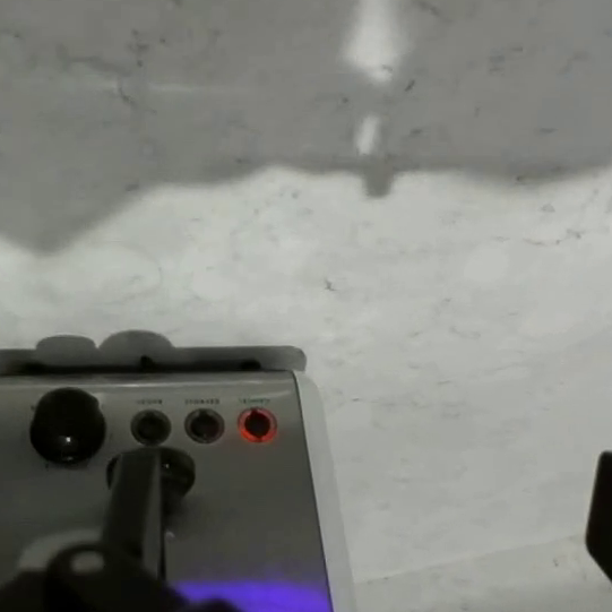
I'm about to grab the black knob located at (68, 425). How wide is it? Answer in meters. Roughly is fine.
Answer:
Approximately 0.03m.
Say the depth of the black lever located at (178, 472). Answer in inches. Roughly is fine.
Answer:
Approximately 13in.
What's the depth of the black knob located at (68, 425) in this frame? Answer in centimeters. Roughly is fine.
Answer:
Approximately 32cm.
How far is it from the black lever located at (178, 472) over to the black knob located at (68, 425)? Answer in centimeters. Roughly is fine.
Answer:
Approximately 5cm.
